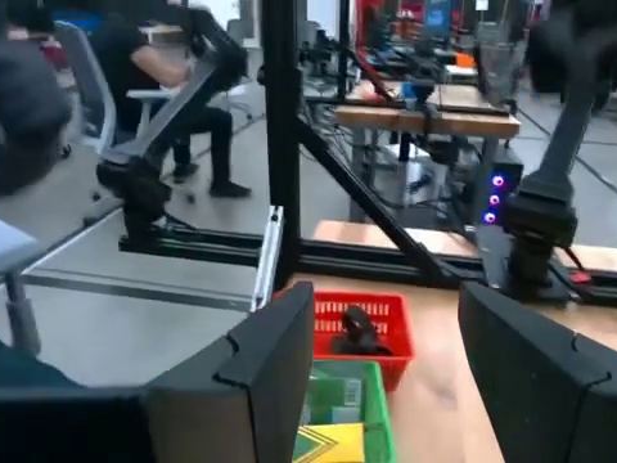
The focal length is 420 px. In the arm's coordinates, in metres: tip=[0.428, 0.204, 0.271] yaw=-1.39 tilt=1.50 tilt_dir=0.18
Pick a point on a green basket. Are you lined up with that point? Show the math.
Green basket: pixel (364, 371)
Going straight down, the gripper lands: below the picture
Gap right in the picture ≈ 0.003 m
Gap up in the picture ≈ 0.202 m
Picture right, in the arm's axes = (cos(yaw), sin(yaw)) = (cos(-1.39), sin(-1.39)) = (0.180, -0.984)
Picture up, in the arm's axes = (-sin(yaw), cos(yaw)) = (0.984, 0.180)
Move = gap right × picture right + gap up × picture up = 0.003 × (0.180, -0.984) + 0.202 × (0.984, 0.180) = (0.199, 0.033) m
Goal = tip + move = (0.428, 0.204) + (0.199, 0.033) = (0.627, 0.237) m
Distance to move = √(0.199² + 0.033²) = 0.202 m
Lined up (within 0.02 m)? 0.202 ≥ 0.02, so no
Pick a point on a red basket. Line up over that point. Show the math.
Red basket: pixel (384, 306)
Going straight down, the gripper lands: below the picture
Gap right in the picture ≈ 0.031 m
Gap up in the picture ≈ 0.328 m
Picture right, in the arm's axes = (cos(yaw), sin(yaw)) = (cos(-1.39), sin(-1.39)) = (0.180, -0.984)
Picture up, in the arm's axes = (-sin(yaw), cos(yaw)) = (0.984, 0.180)
Move = gap right × picture right + gap up × picture up = 0.031 × (0.180, -0.984) + 0.328 × (0.984, 0.180) = (0.328, 0.029) m
Goal = tip + move = (0.428, 0.204) + (0.328, 0.029) = (0.756, 0.233) m
Distance to move = √(0.328² + 0.029²) = 0.329 m
Lined up already (within 0.02 m)? 0.329 ≥ 0.02, so no
